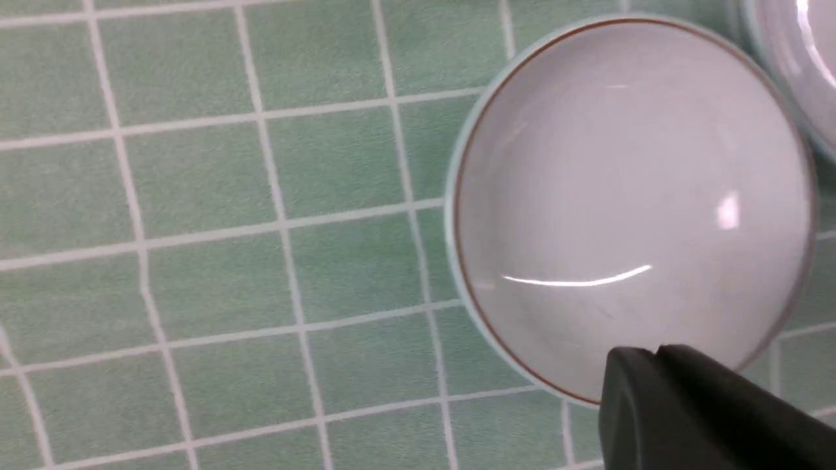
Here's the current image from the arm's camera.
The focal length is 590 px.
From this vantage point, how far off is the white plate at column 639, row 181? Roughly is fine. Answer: I'd estimate 23 cm.
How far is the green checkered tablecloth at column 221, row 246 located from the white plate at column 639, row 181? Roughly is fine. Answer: I'd say 16 cm.
